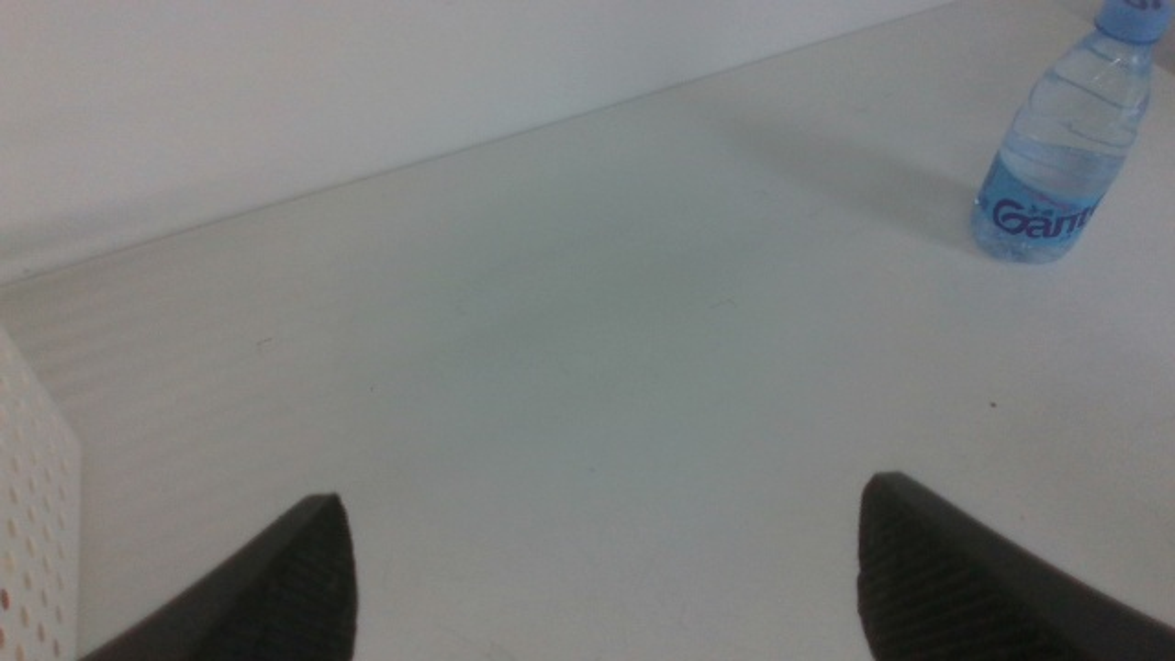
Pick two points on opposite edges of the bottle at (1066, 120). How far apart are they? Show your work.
Real size ~ 6.1 cm
Endpoints: (1027, 97), (1125, 155)
Apparent size = sqrt((1125 - 1027)**2 + (155 - 97)**2) = 114 px
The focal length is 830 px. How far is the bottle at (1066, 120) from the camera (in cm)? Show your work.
Distance from the camera = focal length * real size / apparent size = 830 * 6.1 / 114 = 44.4 cm
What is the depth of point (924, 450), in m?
0.436
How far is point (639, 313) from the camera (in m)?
0.505
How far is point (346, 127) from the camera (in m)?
0.564
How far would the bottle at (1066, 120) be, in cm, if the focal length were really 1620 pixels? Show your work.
Distance from the camera = focal length * real size / apparent size = 1620 * 6.1 / 114 = 86.7 cm
